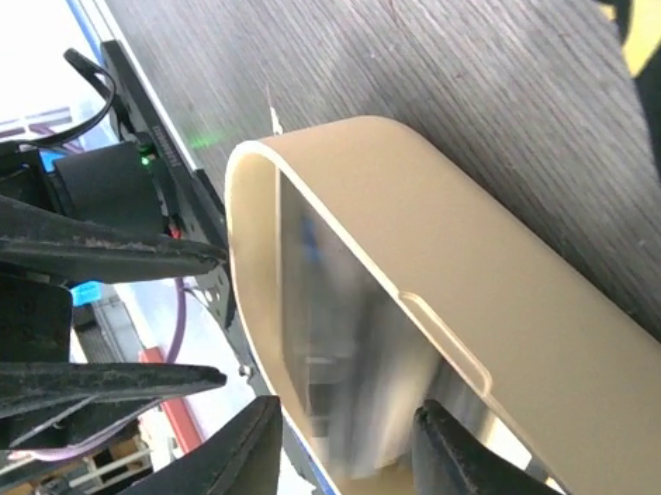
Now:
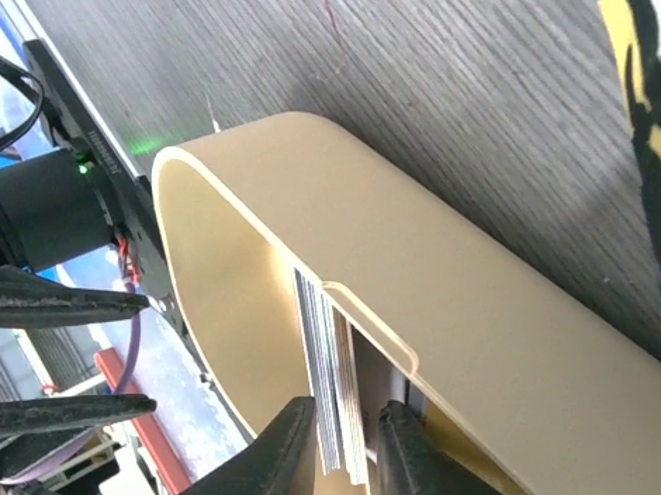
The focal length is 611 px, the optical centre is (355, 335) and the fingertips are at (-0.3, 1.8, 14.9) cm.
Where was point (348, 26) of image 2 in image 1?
[403, 1]
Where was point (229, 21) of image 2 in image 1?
[293, 8]
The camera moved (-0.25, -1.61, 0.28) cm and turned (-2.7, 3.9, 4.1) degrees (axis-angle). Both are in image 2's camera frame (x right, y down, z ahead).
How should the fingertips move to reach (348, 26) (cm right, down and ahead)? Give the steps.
Match in image 1: (403, 1)
Lens distortion: small
With the camera's turn undone = (403, 1) rotated by (2.7, -3.9, -4.1) degrees = (336, -38)
Disparity in y = -38 - 26 = -64 px
Pixels from centre = -38 - 335 = -373 px
Depth = (focal length * move down - pixels from centre * move ahead) / disparity = (611 * (-1.61) - (-373) * 0.28) / (-64) = (-983.71 - (-104.44)) / (-64) = -879.27 / (-64) = 13.7 cm
Right of the camera = (x - centre x) * depth / focal length = (348 - 355) * 13.7 / 611 = -0.2 cm
Down from the camera = (y - centre y) * depth / focal length = (26 - 335) * 13.7 / 611 = -6.9 cm
Offset = (right, down, depth) - fingertips = (-0.2, -6.9, 13.7) - (-0.3, 1.8, 14.9) = (0.1, -8.7, -1.2) cm
Between the fingers? no
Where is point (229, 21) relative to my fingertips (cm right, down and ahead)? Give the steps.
Match in image 1: (293, 8)
Lens distortion: small
With the camera's turn undone = (293, 8) rotated by (2.7, -3.9, -4.1) degrees = (223, -27)
Disparity in y = -27 - 21 = -48 px
Pixels from centre = -27 - 335 = -362 px
Depth = (focal length * move down - pixels from centre * move ahead) / disparity = (611 * (-1.61) - (-362) * 0.28) / (-48) = (-983.71 - (-101.36)) / (-48) = -882.35 / (-48) = 18.4 cm
Right of the camera = (x - centre x) * depth / focal length = (229 - 355) * 18.4 / 611 = -3.8 cm
Down from the camera = (y - centre y) * depth / focal length = (21 - 335) * 18.4 / 611 = -9.5 cm
Offset = (right, down, depth) - fingertips = (-3.8, -9.5, 18.4) - (-0.3, 1.8, 14.9) = (-3.5, -11.3, 3.5) cm
Between the fingers? no
